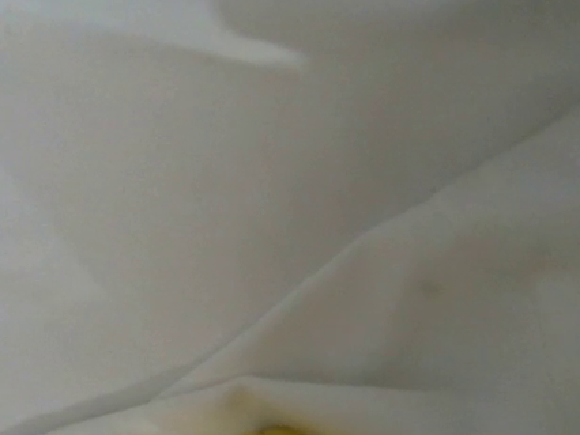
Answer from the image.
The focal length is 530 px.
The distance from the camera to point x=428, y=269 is 3.2 in.
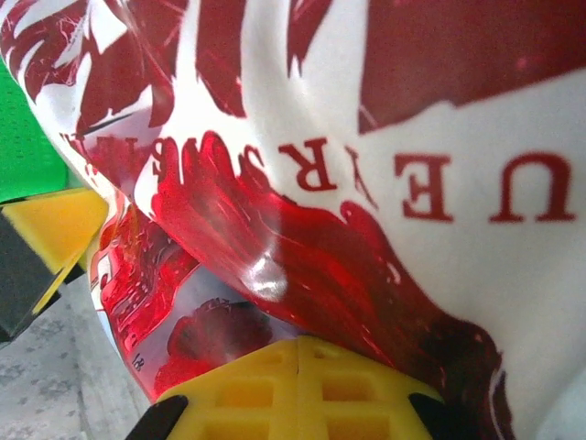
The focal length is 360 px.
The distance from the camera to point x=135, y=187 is 3.4 in.
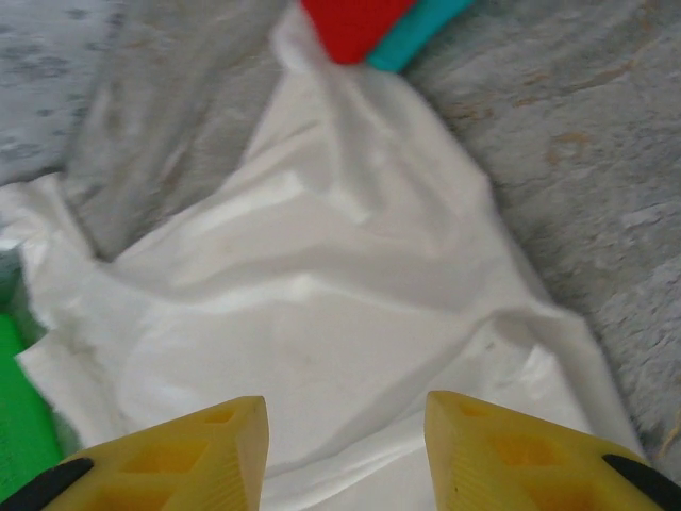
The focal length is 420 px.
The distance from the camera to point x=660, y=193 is 5.6 in.
